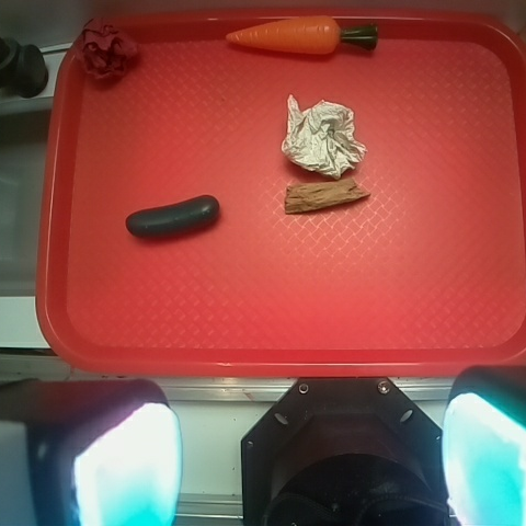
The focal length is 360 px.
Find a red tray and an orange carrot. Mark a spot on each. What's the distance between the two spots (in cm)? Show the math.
Red tray: pixel (295, 318), depth ~ 28.4 cm
Orange carrot: pixel (295, 36), depth ~ 29.0 cm
Gap across the image ~ 23.0 cm
Depth gap = 29.0 - 28.4 = 0.6 cm
Straight-line distance = sqrt(gap across the image**2 + depth gap**2) = sqrt(23.0**2 + 0.6**2) = 23.0 cm
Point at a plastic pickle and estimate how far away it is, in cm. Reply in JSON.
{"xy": [172, 216], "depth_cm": 27.6}
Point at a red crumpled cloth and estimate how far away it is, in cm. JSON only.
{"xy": [105, 49], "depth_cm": 28.4}
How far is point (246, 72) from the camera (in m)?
0.303
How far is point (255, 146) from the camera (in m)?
0.297
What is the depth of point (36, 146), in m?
0.309
